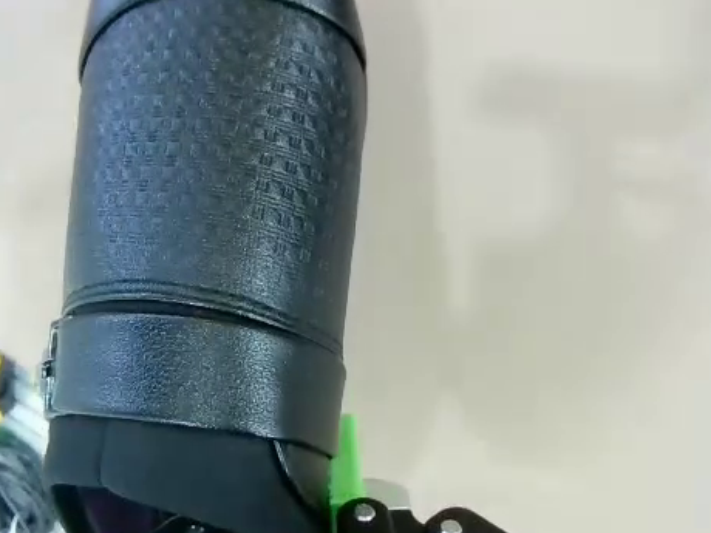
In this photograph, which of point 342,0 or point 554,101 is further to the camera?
point 554,101

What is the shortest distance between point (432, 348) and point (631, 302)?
0.087 metres

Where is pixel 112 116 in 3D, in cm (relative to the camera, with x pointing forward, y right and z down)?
(10.4, -4.9, -3.1)

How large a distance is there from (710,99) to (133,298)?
0.210 meters

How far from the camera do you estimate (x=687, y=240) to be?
0.199 metres

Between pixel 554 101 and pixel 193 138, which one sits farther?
pixel 554 101

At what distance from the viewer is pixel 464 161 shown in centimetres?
21.1

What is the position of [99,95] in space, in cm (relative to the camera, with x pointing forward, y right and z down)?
(10.6, -5.3, -3.7)

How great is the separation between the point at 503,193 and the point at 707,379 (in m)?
0.124

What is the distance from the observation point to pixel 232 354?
0.095 metres

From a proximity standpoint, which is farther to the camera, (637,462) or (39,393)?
(39,393)

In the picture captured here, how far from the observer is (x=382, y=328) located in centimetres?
23.8

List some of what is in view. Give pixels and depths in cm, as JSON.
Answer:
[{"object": "shoe", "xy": [214, 187], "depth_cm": 10.0}]

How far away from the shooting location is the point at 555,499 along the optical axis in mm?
243

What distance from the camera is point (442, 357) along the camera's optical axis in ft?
0.774

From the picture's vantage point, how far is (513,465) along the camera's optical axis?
243 millimetres

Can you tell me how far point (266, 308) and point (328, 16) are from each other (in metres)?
0.064

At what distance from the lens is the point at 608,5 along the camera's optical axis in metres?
0.182
